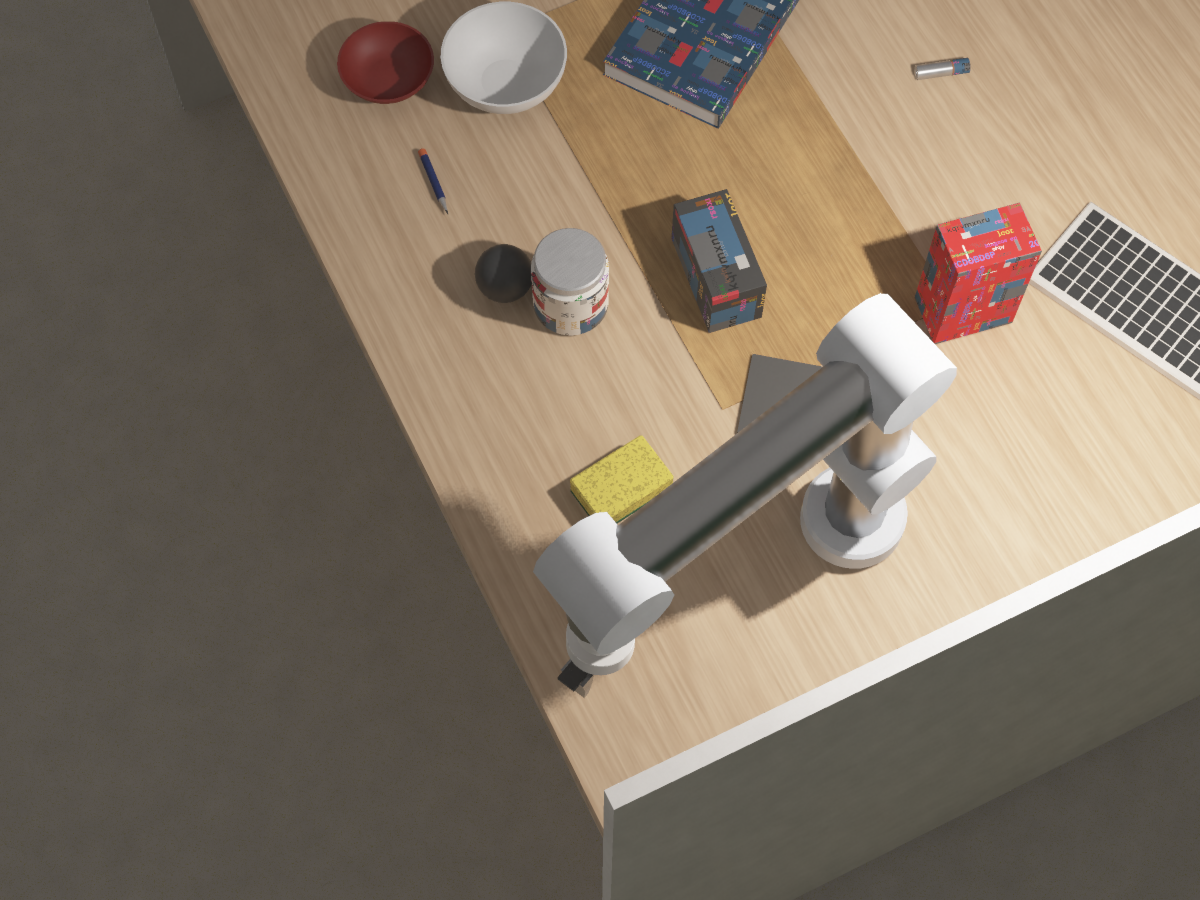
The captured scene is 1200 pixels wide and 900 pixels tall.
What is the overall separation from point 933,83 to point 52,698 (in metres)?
1.521

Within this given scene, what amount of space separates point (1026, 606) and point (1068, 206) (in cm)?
66.2

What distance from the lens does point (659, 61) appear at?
7.736 ft

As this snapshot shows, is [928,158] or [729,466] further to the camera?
[928,158]

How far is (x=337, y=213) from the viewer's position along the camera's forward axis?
230.7 centimetres

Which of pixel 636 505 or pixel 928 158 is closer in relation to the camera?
pixel 636 505

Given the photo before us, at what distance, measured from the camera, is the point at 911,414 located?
1.770 meters

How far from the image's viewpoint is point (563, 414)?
220.2 cm

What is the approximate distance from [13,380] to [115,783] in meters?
0.677

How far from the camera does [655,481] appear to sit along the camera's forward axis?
2.135 metres

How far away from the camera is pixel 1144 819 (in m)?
2.797

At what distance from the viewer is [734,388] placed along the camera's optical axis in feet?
7.261

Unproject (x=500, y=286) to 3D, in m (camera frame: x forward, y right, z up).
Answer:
(2.208, -0.111, 0.183)

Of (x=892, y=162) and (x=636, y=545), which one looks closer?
(x=636, y=545)

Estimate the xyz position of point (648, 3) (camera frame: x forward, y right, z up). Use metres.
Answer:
(2.392, 0.059, 0.541)

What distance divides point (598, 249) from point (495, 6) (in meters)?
0.385

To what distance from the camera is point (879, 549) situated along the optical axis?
2099 millimetres
